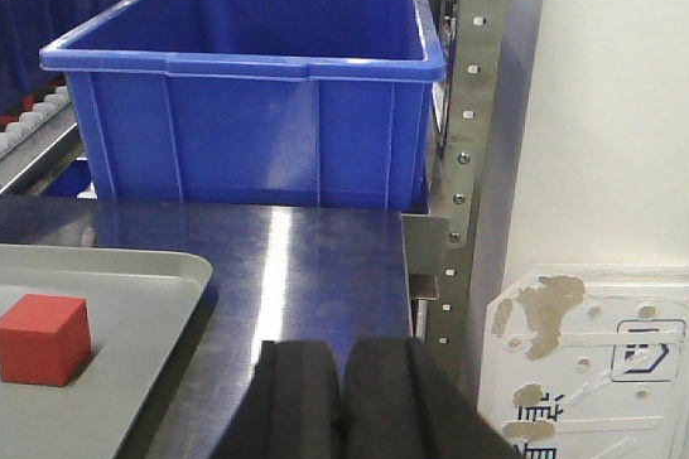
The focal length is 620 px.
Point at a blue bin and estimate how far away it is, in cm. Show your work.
Location: (258, 85)
Endpoints: (67, 77), (431, 91)
Size in the image = √((431 - 67)² + (91 - 77)²) = 364 px
Actual size ≈ 32.0 cm
Distance = focal length × actual size / size in the image = 620 × 32.0 / 364 = 54.5 cm
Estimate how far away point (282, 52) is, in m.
0.97
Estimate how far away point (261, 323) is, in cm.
40.7
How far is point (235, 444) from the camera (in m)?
0.09
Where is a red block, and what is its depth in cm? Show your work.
Location: (42, 337)
Endpoints: (37, 384), (43, 296)
Size in the image = √((43 - 37)² + (384 - 296)²) = 88 px
Actual size ≈ 4.7 cm
Distance = focal length × actual size / size in the image = 620 × 4.7 / 88 = 33.1 cm
